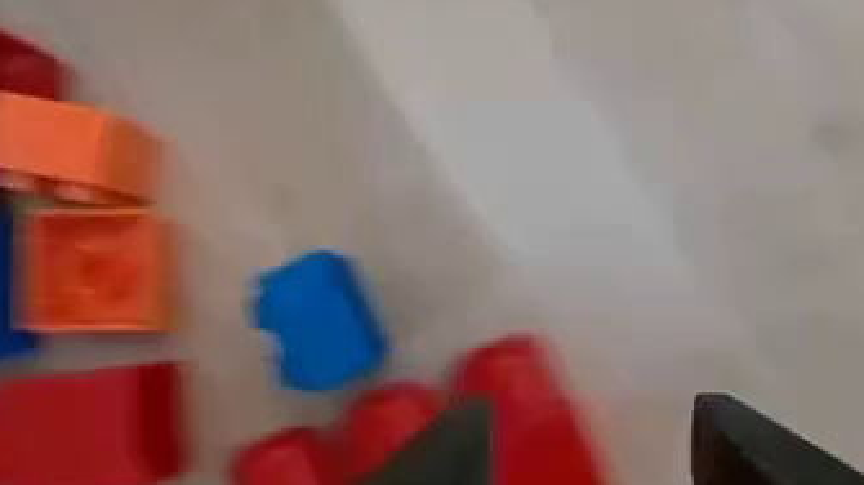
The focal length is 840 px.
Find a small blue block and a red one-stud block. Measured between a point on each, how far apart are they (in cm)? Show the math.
Small blue block: pixel (315, 316), depth ~ 20.9 cm
Red one-stud block: pixel (70, 434), depth ~ 20.6 cm
Gap in the image plane ~ 6.7 cm
Depth gap = 20.9 - 20.6 = 0.3 cm
Total distance = sqrt(gap in the image plane**2 + depth gap**2) = sqrt(6.7**2 + 0.3**2) = 6.7 cm
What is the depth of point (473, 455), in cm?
8.6
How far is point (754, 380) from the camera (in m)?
0.233
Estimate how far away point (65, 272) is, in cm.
21.8
